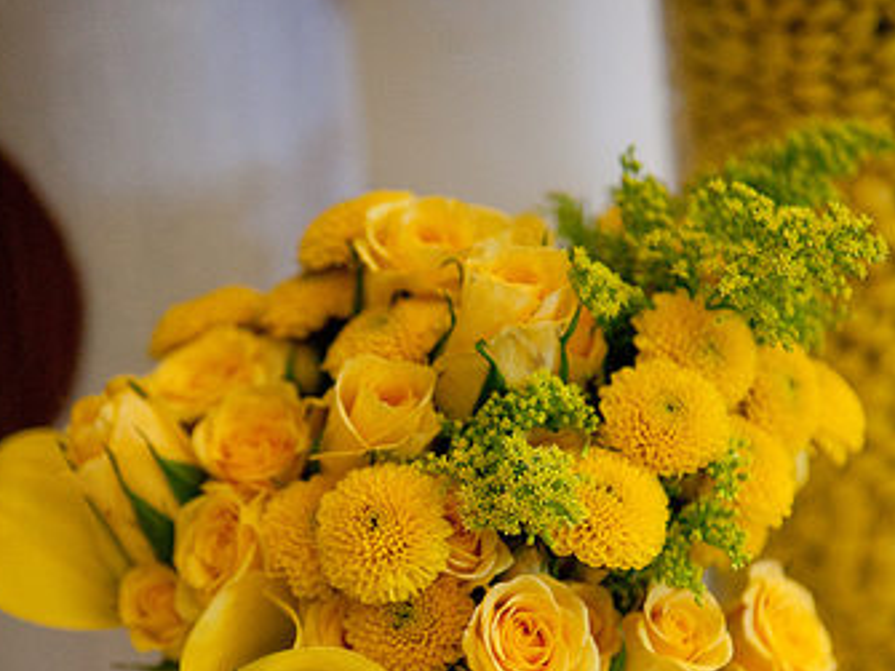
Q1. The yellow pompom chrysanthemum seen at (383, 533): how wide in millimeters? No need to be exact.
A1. Maybe 34 mm.

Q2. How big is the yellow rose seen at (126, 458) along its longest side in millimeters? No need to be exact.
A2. Best guess, 46 mm.

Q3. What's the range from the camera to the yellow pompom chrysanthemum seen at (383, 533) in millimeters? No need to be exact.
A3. Estimated at 816 mm.

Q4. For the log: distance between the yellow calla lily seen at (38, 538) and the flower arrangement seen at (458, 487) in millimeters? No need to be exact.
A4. Around 129 mm.

